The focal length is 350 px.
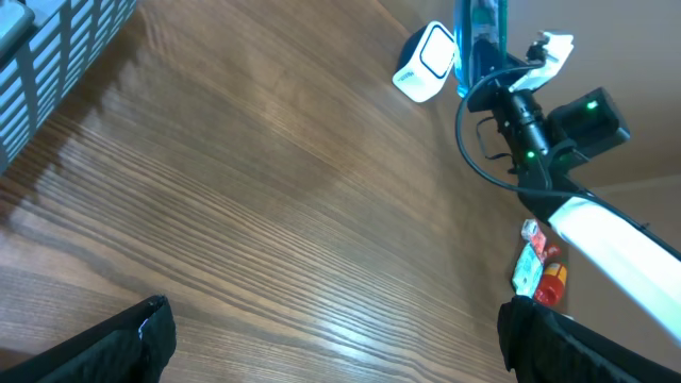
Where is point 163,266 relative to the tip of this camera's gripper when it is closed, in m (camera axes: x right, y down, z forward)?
(-0.198, 0.049, 0.290)

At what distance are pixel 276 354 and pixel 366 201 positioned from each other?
26.8 centimetres

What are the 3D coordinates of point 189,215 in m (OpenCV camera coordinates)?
(-0.180, 0.027, 0.411)

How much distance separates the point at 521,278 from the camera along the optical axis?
79.7 cm

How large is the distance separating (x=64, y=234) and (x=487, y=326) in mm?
730

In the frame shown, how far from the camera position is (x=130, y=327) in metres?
0.077

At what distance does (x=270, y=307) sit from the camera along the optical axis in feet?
1.477

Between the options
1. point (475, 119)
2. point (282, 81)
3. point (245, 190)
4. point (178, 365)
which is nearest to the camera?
point (178, 365)

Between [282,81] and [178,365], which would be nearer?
[178,365]

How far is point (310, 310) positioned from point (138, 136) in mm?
310

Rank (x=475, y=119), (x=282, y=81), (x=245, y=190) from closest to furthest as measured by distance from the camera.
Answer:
1. (x=245, y=190)
2. (x=282, y=81)
3. (x=475, y=119)

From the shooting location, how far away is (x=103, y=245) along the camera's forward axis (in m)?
0.356

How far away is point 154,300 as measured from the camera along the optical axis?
89 millimetres

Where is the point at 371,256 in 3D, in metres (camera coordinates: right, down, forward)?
(0.050, 0.105, 0.564)

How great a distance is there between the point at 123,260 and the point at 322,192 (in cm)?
27.2

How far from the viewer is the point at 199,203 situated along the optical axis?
0.420 m

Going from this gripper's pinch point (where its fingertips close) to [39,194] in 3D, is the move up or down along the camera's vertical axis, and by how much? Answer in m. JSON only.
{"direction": "up", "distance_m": 0.032}

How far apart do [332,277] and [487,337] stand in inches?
16.11

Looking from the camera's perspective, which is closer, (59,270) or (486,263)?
(59,270)

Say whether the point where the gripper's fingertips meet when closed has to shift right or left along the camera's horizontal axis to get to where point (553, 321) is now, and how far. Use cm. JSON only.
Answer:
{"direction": "right", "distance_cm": 4.8}

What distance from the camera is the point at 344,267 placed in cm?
52.9

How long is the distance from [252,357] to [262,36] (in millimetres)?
448

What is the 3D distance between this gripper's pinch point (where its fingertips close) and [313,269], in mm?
411

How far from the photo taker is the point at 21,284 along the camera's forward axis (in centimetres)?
31.5

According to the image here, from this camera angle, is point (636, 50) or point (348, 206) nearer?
point (348, 206)

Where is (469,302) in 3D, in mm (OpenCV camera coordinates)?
(259, 222, 693)

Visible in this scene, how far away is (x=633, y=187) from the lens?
953 mm
